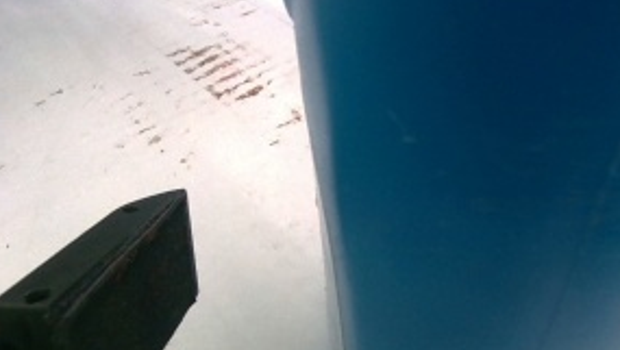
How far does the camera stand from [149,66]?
285 millimetres

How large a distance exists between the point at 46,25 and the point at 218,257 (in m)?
0.24

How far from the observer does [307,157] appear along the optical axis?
218mm

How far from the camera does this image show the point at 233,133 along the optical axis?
9.23 inches

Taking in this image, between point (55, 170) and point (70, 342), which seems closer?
point (70, 342)

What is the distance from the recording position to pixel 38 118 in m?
0.26

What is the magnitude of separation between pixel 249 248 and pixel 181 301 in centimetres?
9.5

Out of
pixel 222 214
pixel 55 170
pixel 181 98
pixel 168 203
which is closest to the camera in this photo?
pixel 168 203

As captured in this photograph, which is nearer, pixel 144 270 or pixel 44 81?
pixel 144 270

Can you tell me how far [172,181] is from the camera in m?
0.21

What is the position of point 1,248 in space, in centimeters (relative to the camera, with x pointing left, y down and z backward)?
(11.7, 2.8, -19.5)

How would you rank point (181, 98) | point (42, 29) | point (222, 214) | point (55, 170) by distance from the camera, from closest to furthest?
point (222, 214), point (55, 170), point (181, 98), point (42, 29)

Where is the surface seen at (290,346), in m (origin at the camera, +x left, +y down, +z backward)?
(0.006, 0.055, -0.153)

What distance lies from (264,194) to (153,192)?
0.156 ft

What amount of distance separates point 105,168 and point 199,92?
0.213ft

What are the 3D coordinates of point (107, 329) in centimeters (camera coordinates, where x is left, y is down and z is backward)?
(2.7, 2.1, -6.8)

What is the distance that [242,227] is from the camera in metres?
0.19

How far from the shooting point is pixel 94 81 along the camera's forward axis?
0.28m

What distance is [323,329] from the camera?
0.16m

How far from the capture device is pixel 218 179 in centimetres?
21.3

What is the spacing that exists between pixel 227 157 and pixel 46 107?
109mm

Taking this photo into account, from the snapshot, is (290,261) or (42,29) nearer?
(290,261)

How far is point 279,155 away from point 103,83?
0.396ft
